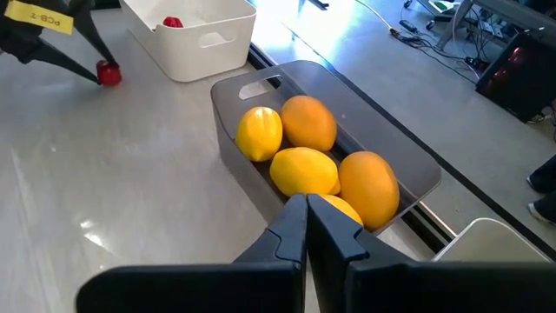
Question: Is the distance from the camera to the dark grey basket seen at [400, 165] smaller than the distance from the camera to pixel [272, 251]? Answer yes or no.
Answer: No

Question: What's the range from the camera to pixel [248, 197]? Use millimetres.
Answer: Maybe 288 mm.

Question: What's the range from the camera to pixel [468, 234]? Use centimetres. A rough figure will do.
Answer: It's 22 cm away.

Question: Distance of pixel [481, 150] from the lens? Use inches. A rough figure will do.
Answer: Roughly 72 in from the viewpoint.

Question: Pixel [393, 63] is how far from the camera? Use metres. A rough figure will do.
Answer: 2.40 m, roughly.

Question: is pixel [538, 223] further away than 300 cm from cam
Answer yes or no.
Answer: No

